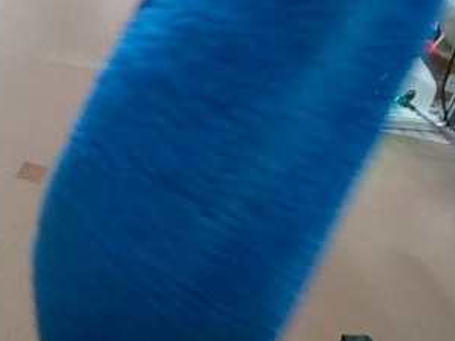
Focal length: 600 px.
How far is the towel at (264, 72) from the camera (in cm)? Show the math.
Real span ≈ 6.0 cm
Opposite edges: (138, 9), (380, 130)
Apparent span = √((380 − 138)² + (130 − 9)²) = 271 px
Depth = focal length × real span ÷ apparent span = 600 × 6.0 ÷ 271 = 13.3 cm
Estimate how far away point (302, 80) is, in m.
0.123
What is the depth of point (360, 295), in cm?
54.9
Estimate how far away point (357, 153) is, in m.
0.126
